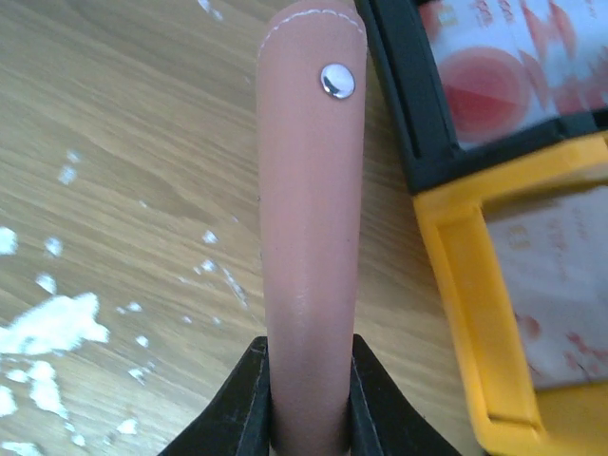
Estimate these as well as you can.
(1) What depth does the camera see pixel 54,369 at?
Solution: 0.187 m
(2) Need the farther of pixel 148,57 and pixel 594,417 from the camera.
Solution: pixel 148,57
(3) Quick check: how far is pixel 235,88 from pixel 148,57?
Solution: 0.053 m
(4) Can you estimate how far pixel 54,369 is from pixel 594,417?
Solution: 0.249 m
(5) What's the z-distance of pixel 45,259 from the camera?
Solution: 0.193 m
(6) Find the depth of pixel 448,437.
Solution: 0.193 m
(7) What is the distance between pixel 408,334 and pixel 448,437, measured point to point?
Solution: 0.057 m
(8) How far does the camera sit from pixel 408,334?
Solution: 0.199 m
